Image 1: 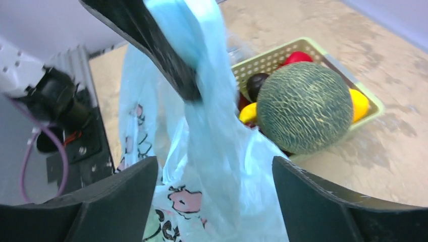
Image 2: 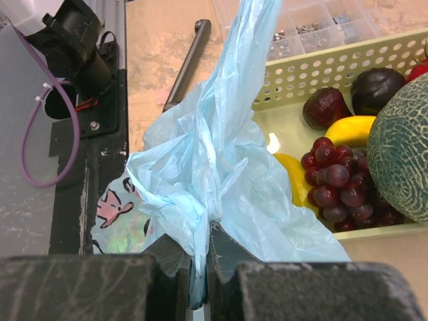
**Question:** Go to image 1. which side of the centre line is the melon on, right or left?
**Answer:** Right.

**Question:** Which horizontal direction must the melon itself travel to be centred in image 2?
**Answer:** Left.

